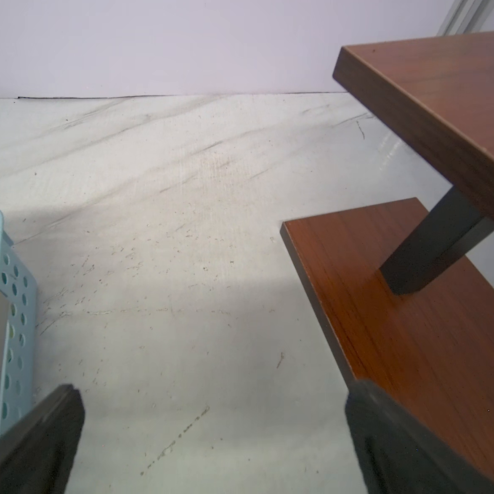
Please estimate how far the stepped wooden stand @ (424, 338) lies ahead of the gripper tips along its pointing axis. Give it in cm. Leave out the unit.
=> 9.7
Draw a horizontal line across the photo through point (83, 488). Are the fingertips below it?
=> no
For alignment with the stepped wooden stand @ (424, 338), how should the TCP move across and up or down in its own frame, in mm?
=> 159 right; 72 down
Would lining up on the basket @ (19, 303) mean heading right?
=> no
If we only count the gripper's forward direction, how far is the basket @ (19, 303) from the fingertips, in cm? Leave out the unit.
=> 9.8
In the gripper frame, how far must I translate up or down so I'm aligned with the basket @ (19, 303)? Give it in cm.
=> 4.4 down
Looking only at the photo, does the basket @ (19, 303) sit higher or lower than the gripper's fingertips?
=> higher
